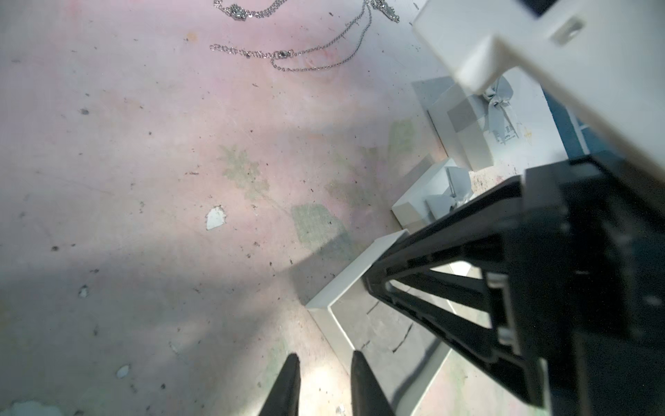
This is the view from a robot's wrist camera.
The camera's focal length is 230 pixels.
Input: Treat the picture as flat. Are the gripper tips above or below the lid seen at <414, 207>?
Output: Below.
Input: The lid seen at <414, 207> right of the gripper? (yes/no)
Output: Yes.
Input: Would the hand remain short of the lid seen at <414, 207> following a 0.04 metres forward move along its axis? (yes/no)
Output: Yes.
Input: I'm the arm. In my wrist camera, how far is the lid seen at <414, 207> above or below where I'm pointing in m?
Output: Up 0.02 metres.
